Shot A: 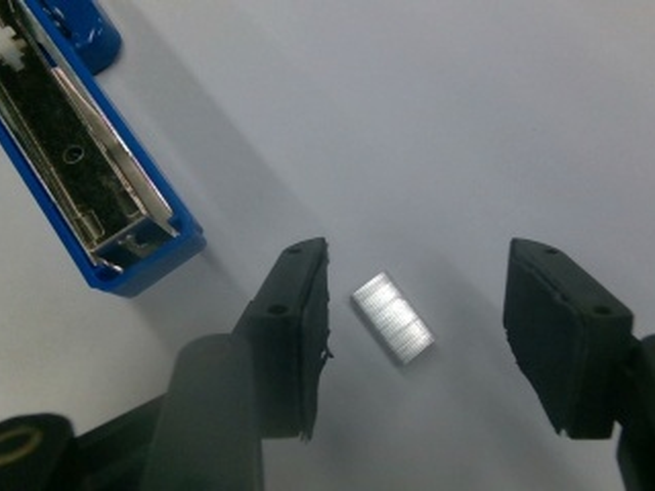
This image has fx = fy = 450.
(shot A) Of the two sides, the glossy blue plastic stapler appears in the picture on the left.
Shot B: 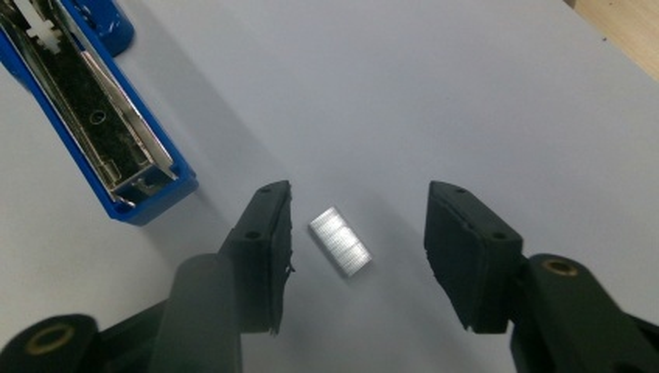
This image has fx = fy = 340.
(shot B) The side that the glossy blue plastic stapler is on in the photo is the left.
